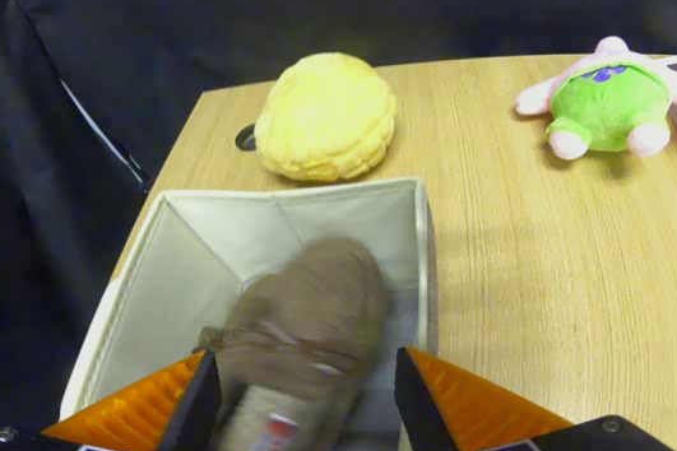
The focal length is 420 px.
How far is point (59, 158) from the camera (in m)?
0.742
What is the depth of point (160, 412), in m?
0.096
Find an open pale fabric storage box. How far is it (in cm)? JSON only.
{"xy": [143, 283], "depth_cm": 26.2}
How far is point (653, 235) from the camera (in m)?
0.310
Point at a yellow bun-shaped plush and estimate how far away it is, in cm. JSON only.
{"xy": [325, 117], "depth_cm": 40.5}
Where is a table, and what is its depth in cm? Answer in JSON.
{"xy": [627, 296], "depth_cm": 28.4}
